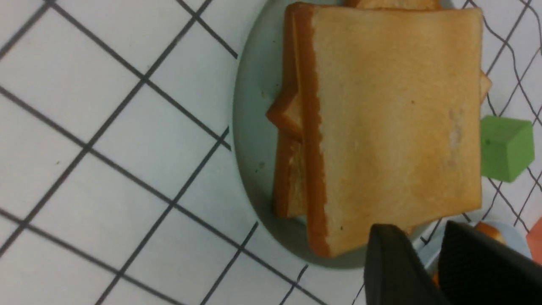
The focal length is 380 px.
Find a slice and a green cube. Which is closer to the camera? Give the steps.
Slice: pixel (392, 142), depth ≈ 19.6 cm
Green cube: pixel (507, 132), depth ≈ 28.7 cm
Comparison: 19.6 < 28.7
Answer: slice
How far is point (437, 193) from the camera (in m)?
0.22
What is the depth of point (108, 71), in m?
0.17
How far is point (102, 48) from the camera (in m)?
0.17
